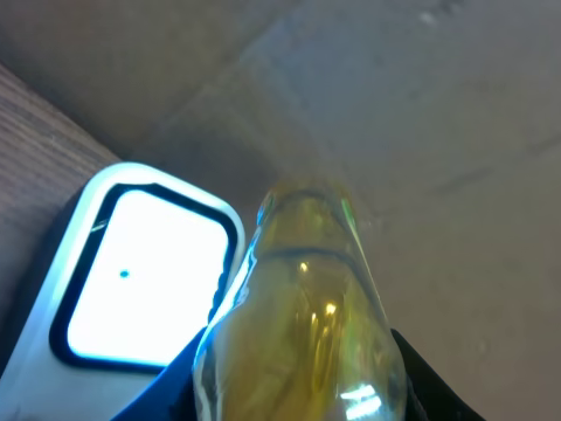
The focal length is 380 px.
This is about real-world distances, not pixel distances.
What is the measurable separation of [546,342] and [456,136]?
9.17 inches

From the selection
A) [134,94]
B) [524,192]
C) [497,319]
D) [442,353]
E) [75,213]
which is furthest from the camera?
[442,353]

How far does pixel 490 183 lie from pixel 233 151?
16.9 centimetres

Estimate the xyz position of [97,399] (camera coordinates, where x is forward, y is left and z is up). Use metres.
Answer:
(0.157, 0.073, -0.075)

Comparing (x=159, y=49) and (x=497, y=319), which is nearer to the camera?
(x=159, y=49)

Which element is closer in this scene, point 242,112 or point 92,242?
point 92,242

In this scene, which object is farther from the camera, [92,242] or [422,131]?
[422,131]

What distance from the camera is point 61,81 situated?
0.261 meters

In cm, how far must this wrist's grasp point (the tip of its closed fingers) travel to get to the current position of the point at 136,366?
10.5

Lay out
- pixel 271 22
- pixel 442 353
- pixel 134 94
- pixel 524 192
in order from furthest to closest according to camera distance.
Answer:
pixel 442 353 → pixel 134 94 → pixel 524 192 → pixel 271 22

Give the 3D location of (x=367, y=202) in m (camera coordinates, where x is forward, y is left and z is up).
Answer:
(0.262, -0.062, 0.005)

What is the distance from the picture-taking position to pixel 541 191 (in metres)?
0.219

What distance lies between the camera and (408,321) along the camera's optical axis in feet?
1.133

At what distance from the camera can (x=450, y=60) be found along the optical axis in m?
0.184

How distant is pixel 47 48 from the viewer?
0.813ft

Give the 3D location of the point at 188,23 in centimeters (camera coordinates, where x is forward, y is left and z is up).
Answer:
(21.2, 5.0, 10.3)

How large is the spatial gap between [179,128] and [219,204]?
0.091 metres

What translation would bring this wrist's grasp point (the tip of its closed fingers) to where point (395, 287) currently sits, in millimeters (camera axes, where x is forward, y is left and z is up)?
(222, -91, -31)

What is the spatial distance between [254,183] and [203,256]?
97 millimetres

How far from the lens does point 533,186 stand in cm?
21.8

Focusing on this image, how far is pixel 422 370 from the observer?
0.068 metres

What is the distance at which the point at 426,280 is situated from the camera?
0.300 metres

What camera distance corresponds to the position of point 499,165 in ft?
0.707

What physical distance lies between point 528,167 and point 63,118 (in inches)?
11.73

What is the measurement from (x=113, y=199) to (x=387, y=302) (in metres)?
0.252

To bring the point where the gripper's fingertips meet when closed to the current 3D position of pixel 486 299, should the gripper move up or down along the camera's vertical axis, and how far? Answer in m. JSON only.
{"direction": "down", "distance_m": 0.039}

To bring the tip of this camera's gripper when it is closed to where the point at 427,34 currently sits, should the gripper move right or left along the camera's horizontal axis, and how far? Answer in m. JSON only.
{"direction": "right", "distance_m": 0.065}
